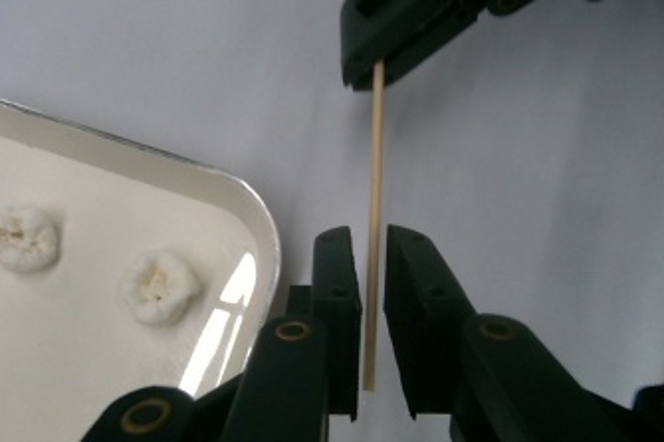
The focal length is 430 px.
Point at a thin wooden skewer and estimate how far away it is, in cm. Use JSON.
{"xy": [379, 64], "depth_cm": 12.5}
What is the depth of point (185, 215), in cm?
15.0
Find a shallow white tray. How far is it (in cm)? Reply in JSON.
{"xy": [0, 413], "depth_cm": 13.7}
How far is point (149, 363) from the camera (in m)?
0.140
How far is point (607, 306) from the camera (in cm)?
14.4
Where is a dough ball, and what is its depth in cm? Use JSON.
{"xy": [20, 232], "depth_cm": 14.2}
